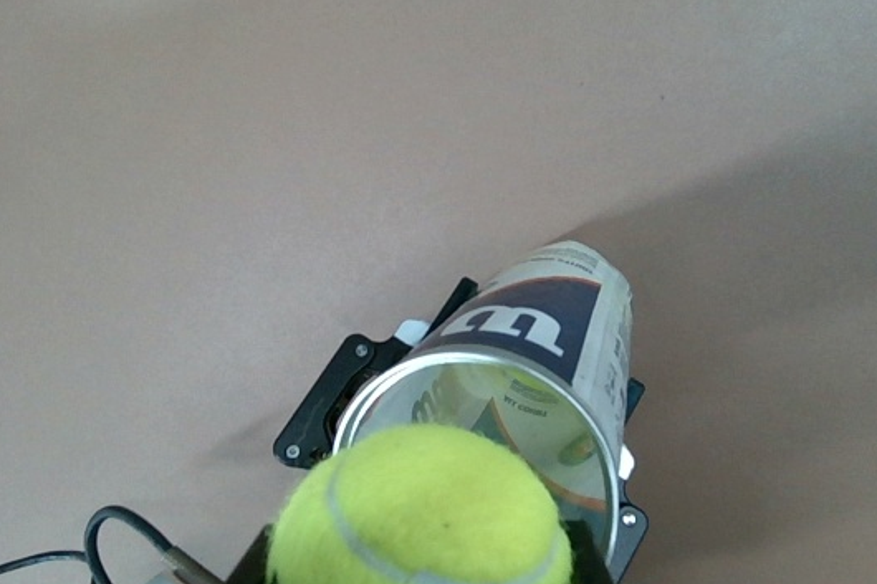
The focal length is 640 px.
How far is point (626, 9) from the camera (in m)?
0.311
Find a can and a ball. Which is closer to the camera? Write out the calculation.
Can: pixel (525, 369), depth ~ 15.0 cm
Ball: pixel (419, 563), depth ~ 11.3 cm
Comparison: 11.3 < 15.0
Answer: ball
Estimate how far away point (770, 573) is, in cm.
36.3
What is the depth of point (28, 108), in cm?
41.3
